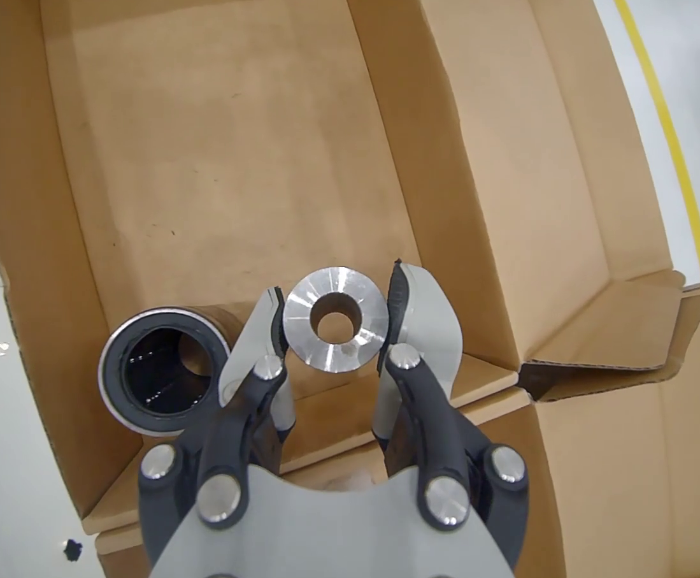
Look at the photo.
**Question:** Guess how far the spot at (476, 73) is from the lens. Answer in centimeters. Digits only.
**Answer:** 16.6

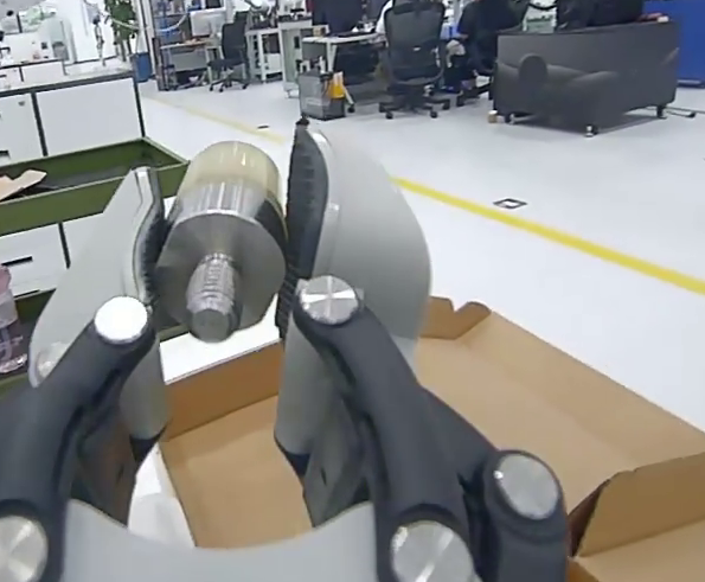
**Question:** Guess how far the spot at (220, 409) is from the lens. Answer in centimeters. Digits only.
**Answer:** 64.7

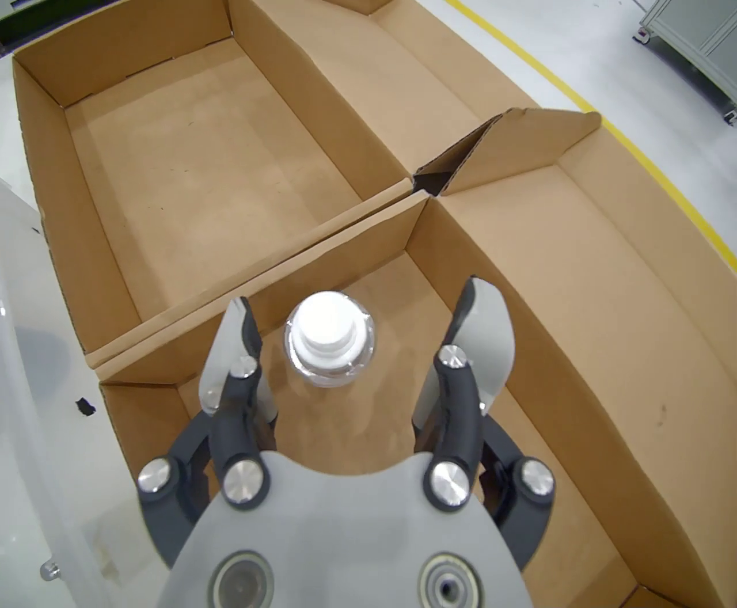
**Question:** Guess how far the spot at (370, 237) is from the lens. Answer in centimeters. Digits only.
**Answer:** 17.6

